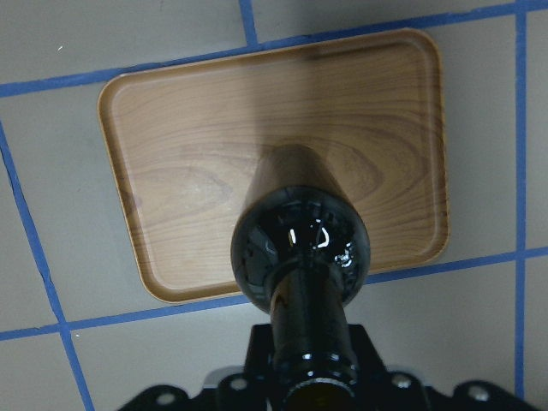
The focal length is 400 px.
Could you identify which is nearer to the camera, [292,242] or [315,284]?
[315,284]

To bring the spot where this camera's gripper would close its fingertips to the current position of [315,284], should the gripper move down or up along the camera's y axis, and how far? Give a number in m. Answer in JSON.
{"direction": "up", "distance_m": 0.025}

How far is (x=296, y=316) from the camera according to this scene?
0.479 feet

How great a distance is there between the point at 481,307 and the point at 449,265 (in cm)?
6.5

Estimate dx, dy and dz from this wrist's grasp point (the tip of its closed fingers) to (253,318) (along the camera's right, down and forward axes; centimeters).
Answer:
(-3.7, 6.2, 26.0)

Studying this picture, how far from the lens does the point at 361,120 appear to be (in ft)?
1.217

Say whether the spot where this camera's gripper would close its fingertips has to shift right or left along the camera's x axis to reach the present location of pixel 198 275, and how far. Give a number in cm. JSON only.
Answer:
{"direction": "left", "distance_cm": 9.3}

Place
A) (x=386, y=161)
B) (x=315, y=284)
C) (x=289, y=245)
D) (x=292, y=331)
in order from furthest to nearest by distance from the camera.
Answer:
(x=386, y=161)
(x=289, y=245)
(x=315, y=284)
(x=292, y=331)

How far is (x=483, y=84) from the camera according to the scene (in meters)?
0.369

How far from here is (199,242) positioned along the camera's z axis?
0.395 meters

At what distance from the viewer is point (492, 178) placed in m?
0.393

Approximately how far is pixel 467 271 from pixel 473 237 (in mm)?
38

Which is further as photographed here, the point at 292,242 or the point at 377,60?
the point at 377,60

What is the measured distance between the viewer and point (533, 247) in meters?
0.413

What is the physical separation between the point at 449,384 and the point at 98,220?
42.3 centimetres

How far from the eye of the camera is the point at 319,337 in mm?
134

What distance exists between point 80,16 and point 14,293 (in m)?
0.278

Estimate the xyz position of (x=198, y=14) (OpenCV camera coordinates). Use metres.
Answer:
(-0.069, -0.165, 0.345)

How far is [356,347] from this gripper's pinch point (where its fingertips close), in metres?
0.028

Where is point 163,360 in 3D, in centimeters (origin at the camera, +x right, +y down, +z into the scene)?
(-12.3, 16.8, 42.9)

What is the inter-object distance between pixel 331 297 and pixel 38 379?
1.371 feet

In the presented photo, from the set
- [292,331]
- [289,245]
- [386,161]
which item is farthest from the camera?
[386,161]

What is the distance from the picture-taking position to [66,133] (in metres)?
0.365

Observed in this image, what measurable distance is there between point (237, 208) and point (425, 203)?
187 mm

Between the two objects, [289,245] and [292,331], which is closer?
[292,331]

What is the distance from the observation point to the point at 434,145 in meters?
0.379

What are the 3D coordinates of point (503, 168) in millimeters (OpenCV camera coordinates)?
(223, -36, 390)
